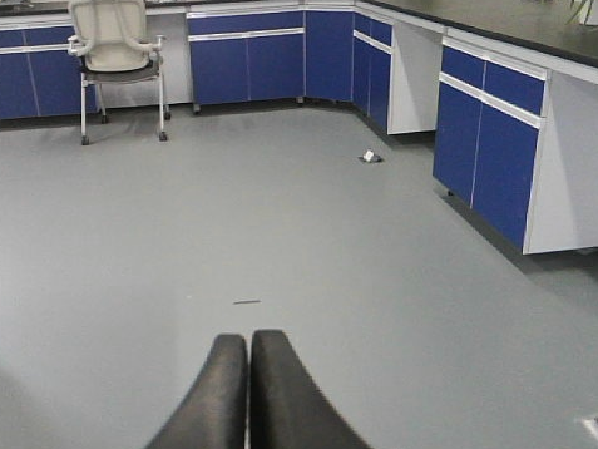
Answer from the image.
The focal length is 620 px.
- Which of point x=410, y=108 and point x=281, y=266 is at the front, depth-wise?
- Point x=281, y=266
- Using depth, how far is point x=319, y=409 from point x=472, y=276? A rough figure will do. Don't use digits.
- Two hundred fourteen centimetres
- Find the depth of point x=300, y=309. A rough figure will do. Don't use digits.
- One hundred ninety-six centimetres
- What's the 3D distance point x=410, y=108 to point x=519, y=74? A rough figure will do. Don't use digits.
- One hundred thirty-nine centimetres
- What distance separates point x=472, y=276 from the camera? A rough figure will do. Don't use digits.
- Two hundred fifteen centimetres
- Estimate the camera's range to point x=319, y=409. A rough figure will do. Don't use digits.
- Nine centimetres
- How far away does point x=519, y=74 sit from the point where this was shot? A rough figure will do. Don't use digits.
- Two hundred two centimetres
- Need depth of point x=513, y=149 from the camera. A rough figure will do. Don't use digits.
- Two hundred eleven centimetres
